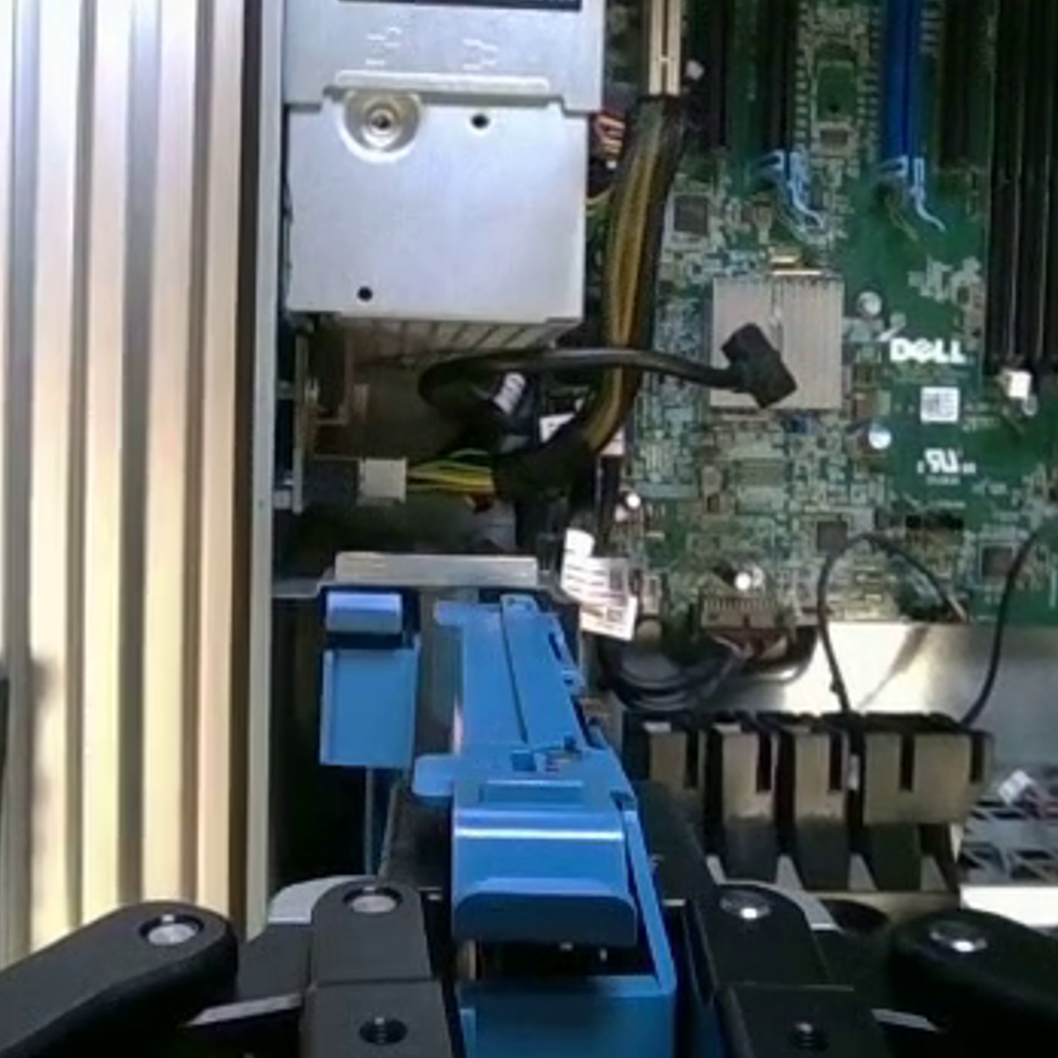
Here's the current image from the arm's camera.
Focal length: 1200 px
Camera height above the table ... 421 mm
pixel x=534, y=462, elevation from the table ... 86 mm
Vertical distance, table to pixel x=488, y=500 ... 79 mm
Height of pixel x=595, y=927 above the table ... 314 mm
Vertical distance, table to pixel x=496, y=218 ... 168 mm
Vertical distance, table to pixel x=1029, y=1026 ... 331 mm
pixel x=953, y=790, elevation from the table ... 90 mm
